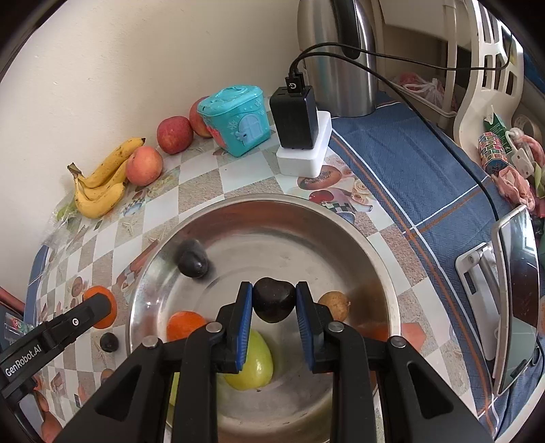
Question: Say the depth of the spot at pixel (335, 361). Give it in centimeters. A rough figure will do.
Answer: Measured from the camera, the spot at pixel (335, 361) is 6cm away.

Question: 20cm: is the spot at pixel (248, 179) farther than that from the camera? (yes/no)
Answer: Yes.

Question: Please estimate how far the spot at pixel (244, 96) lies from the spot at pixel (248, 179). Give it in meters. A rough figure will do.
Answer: From the spot at pixel (244, 96) to the spot at pixel (248, 179) it is 0.11m.

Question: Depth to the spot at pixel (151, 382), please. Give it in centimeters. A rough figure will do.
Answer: The camera is separated from the spot at pixel (151, 382) by 5cm.

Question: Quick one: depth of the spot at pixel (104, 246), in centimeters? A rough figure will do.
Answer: From the viewpoint of this photo, the spot at pixel (104, 246) is 27cm away.

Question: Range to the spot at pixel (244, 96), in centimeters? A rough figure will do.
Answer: The range from the camera to the spot at pixel (244, 96) is 22cm.

